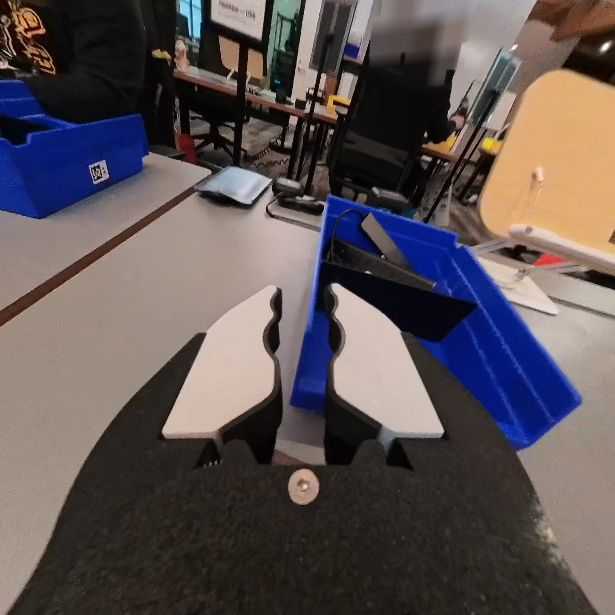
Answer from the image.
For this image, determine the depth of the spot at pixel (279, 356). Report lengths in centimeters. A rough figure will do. 28 centimeters.
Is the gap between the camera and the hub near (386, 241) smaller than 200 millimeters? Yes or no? No.
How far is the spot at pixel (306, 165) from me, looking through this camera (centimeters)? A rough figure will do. 305 centimeters.
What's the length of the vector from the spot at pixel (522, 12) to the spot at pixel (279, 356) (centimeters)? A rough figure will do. 757 centimeters.
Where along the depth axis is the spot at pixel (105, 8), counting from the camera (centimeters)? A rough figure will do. 57 centimeters.
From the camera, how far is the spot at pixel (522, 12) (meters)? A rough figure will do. 4.42 meters.
